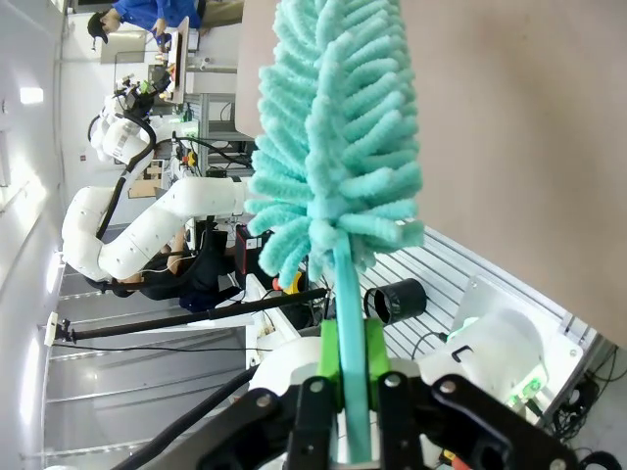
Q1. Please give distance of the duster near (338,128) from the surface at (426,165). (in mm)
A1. 356

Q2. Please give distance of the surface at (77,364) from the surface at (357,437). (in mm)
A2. 4227

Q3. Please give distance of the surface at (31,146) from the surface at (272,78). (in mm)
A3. 4704

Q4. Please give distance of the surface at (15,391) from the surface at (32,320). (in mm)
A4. 1069

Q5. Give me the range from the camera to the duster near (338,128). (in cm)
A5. 13.3

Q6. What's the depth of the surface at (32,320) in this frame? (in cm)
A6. 304.9

